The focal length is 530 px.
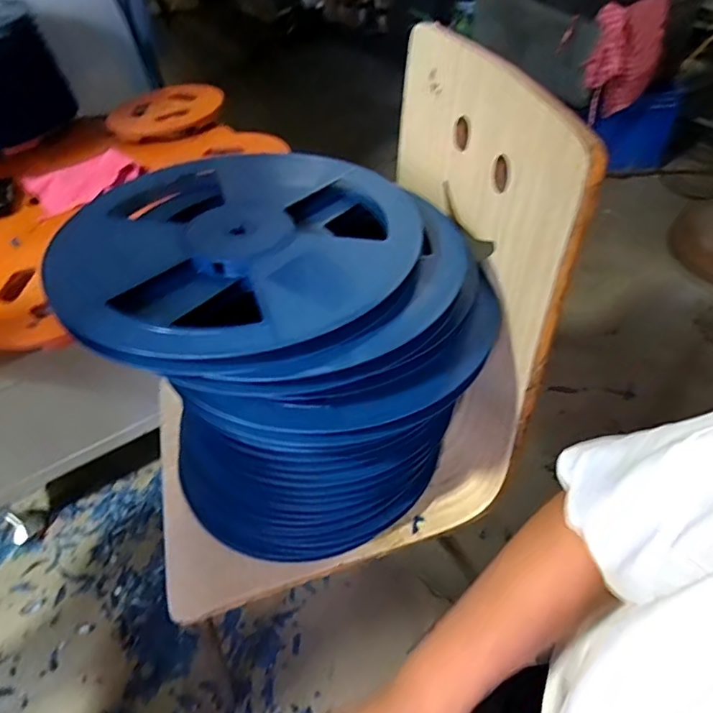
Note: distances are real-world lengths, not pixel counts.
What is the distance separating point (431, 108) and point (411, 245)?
0.220m

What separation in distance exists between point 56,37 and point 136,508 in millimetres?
1050

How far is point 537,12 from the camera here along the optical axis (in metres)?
1.362

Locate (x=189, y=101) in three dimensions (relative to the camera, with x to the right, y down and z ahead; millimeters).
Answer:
(-383, -584, 1218)

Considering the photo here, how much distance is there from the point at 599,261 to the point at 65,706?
167.4cm

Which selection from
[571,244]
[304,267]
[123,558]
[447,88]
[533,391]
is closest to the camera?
[571,244]

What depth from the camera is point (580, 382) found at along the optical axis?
1187mm

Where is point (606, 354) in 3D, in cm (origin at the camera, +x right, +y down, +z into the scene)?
(56.1, -0.4, 119.5)

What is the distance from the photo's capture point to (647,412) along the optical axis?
1131mm

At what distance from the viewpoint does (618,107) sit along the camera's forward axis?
1486 mm

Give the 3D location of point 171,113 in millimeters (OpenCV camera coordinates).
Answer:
(-425, -557, 1219)

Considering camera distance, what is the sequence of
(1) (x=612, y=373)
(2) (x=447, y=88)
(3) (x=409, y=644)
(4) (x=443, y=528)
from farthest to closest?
(1) (x=612, y=373)
(3) (x=409, y=644)
(4) (x=443, y=528)
(2) (x=447, y=88)

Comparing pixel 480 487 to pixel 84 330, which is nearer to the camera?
pixel 84 330

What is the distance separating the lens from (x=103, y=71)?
130.8 cm

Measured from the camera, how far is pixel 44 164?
111.2cm

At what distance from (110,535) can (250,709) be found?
443 mm

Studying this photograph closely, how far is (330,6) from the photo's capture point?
237.1 centimetres

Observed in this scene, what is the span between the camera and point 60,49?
1.197m

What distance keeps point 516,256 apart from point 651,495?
28.1cm

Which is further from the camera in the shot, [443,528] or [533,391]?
[443,528]

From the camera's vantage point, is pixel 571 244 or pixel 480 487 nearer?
pixel 571 244

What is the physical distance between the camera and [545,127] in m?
0.400

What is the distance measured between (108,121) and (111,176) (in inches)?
9.15
